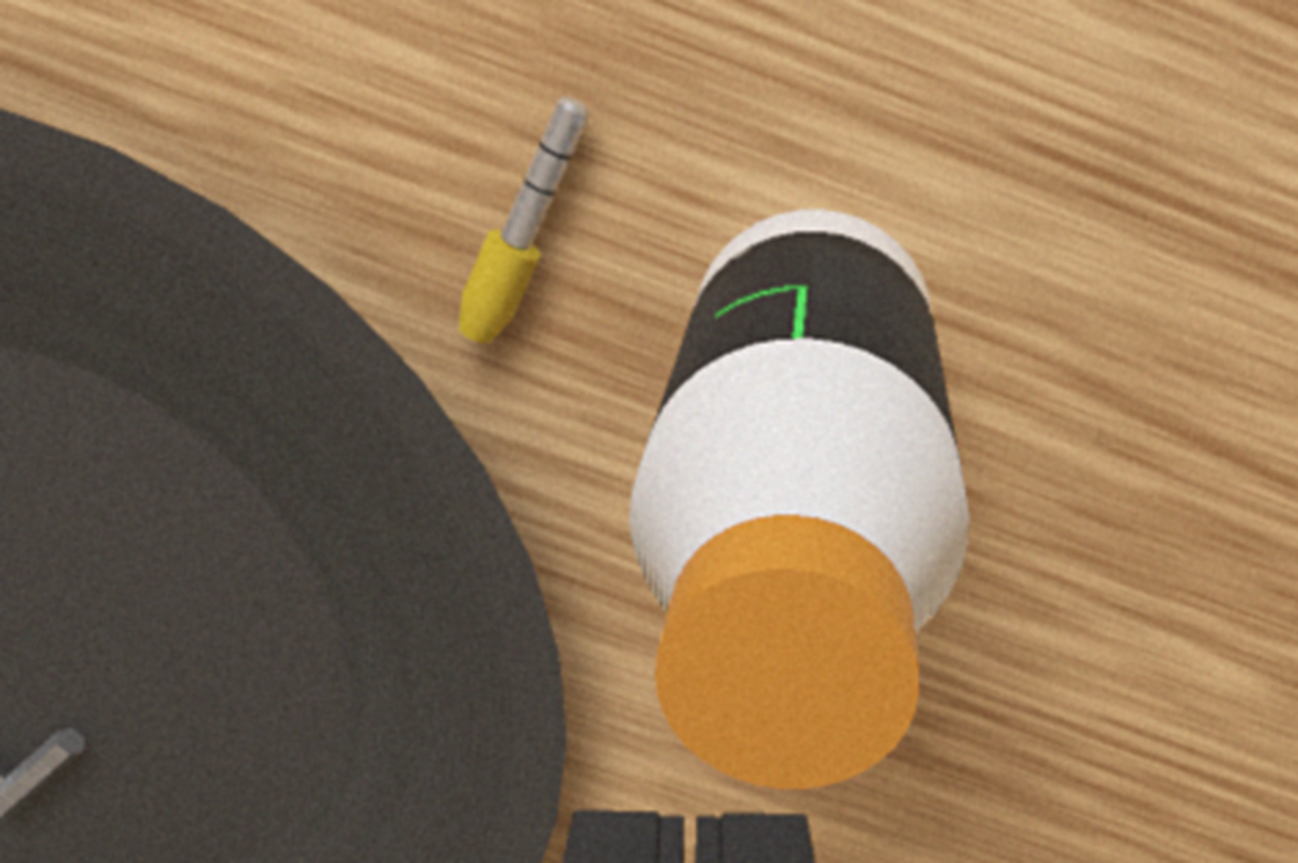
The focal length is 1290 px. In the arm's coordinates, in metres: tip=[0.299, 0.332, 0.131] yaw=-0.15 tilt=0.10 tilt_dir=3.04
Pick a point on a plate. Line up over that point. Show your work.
Plate: pixel (163, 600)
Where the gripper would land: (728, 605)
Gap right in the image ≈ -0.137 m
Gap up in the image ≈ -0.081 m
Image right, in the arm's axes = (cos(yaw), sin(yaw)) = (cos(-0.15), sin(-0.15)) = (0.989, -0.149)
Image up, in the arm's axes = (-sin(yaw), cos(yaw)) = (0.149, 0.989)
Move = gap right × image right + gap up × image up = -0.137 × (0.989, -0.149) + (-0.081) × (0.149, 0.989) = (-0.148, -0.060) m
New position = tip + move = (0.299, 0.332) + (-0.148, -0.060) = (0.151, 0.272) m
Distance to move = √((-0.148)² + (-0.060)²) = 0.160 m
Already lined up (within 0.02 m)? 0.160 ≥ 0.02, so no
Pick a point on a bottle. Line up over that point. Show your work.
Bottle: pixel (801, 504)
Where the gripper would land: (728, 605)
Gap right in the image ≈ 0.007 m
Gap up in the image ≈ 0.004 m
Image right, in the arm's axes = (cos(yaw), sin(yaw)) = (cos(-0.15), sin(-0.15)) = (0.989, -0.149)
Image up, in the arm's axes = (-sin(yaw), cos(yaw)) = (0.149, 0.989)
Move = gap right × image right + gap up × image up = 0.007 × (0.989, -0.149) + 0.004 × (0.149, 0.989) = (0.008, 0.003) m
New position = tip + move = (0.299, 0.332) + (0.008, 0.003) = (0.307, 0.335) m
Distance to move = √(0.008² + 0.003²) = 0.009 m
Already lined up (within 0.02 m)? 0.009 < 0.02, so yes
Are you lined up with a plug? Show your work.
Plug: pixel (515, 243)
Where the gripper would land: (728, 605)
Gap right in the image ≈ -0.050 m
Gap up in the image ≈ 0.008 m
Image right, in the arm's axes = (cos(yaw), sin(yaw)) = (cos(-0.15), sin(-0.15)) = (0.989, -0.149)
Image up, in the arm's axes = (-sin(yaw), cos(yaw)) = (0.149, 0.989)
Move = gap right × image right + gap up × image up = -0.050 × (0.989, -0.149) + 0.008 × (0.149, 0.989) = (-0.048, 0.015) m
New position = tip + move = (0.299, 0.332) + (-0.048, 0.015) = (0.251, 0.347) m
Distance to move = √((-0.048)² + 0.015²) = 0.050 m
Lined up (within 0.02 m)? 0.050 ≥ 0.02, so no
